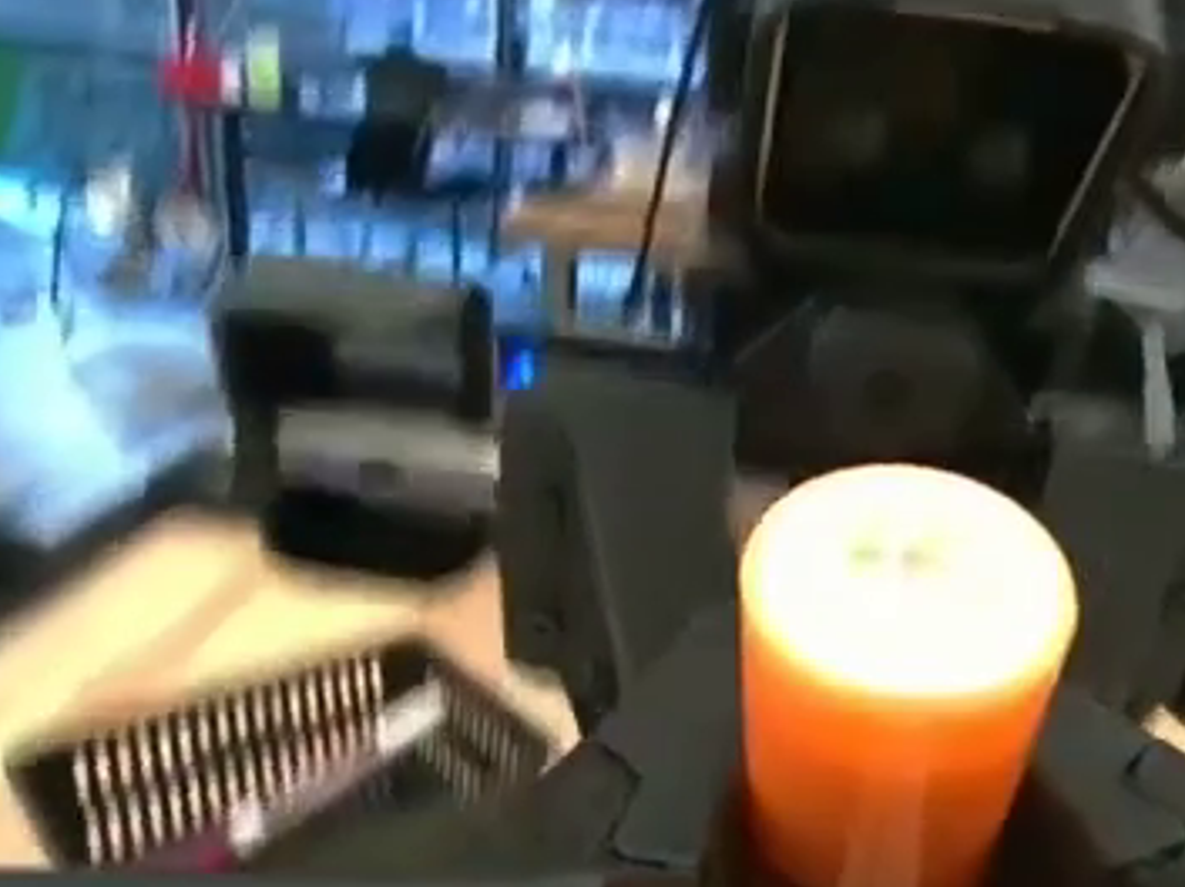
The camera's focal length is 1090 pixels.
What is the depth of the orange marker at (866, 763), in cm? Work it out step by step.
Actual span: about 1.7 cm
Edges: (746, 765), (1024, 761)
Span in pixels = sqrt((1024 - 746)^2 + (765 - 761)^2) = 278 px
Depth = focal length * actual span / span in pixels = 1090 * 1.7 / 278 = 6.7 cm
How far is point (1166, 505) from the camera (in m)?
0.134
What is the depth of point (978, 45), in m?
0.127
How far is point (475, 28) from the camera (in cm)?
401.5
